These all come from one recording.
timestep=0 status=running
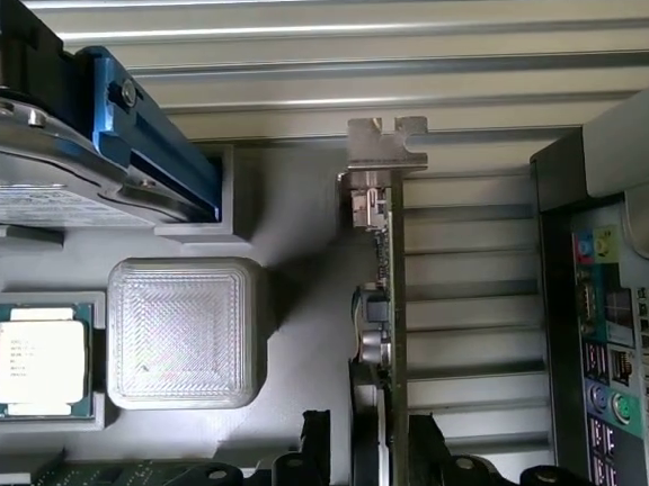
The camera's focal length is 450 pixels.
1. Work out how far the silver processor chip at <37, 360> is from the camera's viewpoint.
~204 mm
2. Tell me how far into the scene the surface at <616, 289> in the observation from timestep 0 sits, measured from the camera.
~180 mm
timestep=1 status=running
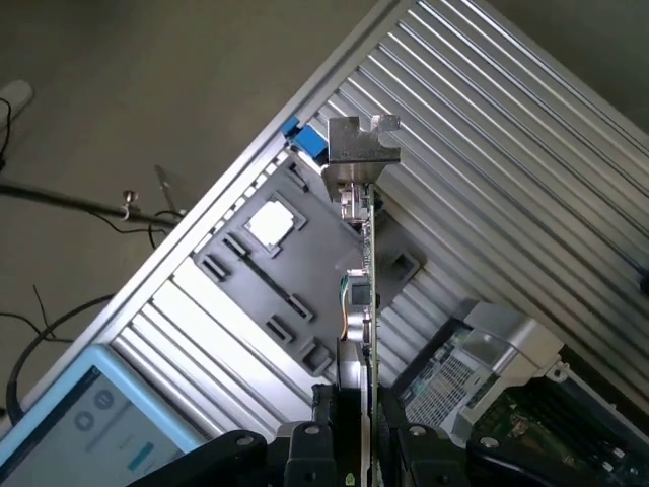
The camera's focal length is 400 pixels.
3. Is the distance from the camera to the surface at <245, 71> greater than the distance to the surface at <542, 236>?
yes
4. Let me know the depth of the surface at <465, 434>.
~334 mm
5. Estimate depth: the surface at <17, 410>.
~487 mm
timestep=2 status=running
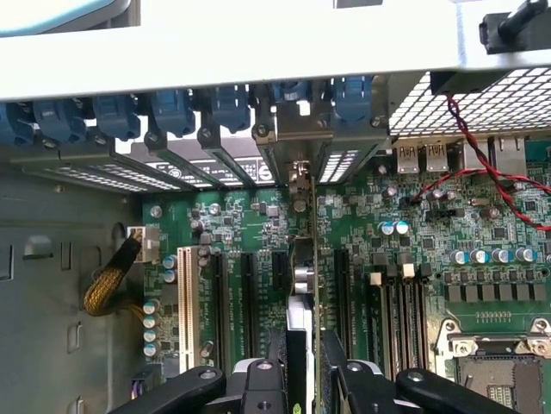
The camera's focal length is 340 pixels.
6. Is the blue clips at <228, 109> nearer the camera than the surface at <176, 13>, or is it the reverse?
the blue clips at <228, 109>
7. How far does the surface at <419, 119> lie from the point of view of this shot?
~164 mm
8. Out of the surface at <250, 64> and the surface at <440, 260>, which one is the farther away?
the surface at <440, 260>
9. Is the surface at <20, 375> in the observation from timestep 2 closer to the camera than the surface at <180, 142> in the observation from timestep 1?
yes
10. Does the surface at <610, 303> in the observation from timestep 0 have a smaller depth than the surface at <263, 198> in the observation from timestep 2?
yes
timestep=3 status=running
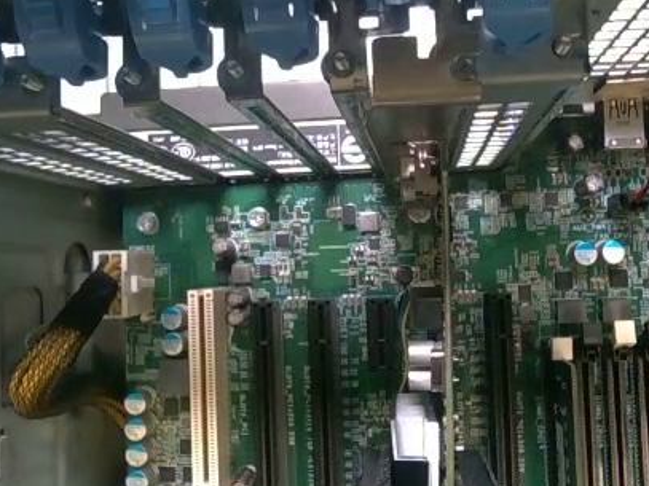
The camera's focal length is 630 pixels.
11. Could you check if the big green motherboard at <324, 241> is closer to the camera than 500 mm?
yes
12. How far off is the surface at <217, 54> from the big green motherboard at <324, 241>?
~113 mm
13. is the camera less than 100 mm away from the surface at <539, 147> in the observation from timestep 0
no
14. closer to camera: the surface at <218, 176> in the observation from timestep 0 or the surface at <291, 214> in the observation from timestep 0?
the surface at <218, 176> in the observation from timestep 0
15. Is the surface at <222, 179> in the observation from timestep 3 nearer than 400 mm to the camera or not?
yes
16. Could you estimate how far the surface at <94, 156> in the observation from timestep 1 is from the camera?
~1390 mm
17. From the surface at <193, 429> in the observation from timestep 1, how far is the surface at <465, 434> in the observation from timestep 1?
~316 mm
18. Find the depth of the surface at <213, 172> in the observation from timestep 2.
~180 mm
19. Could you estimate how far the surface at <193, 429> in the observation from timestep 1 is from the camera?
~474 mm
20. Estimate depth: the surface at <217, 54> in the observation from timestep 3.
~122 mm
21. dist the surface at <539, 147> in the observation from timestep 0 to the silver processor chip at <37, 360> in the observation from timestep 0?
~270 mm
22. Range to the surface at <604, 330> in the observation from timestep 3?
~198 mm
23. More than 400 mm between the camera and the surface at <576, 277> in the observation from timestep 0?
no
